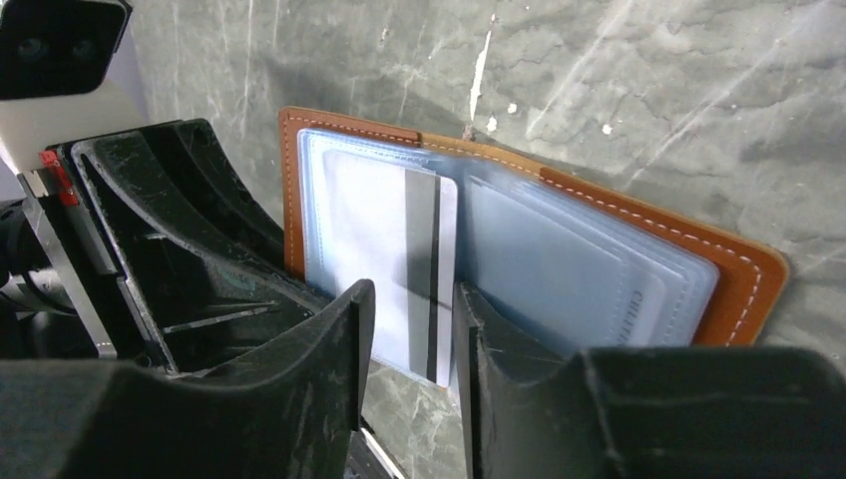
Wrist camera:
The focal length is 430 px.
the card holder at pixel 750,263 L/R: right
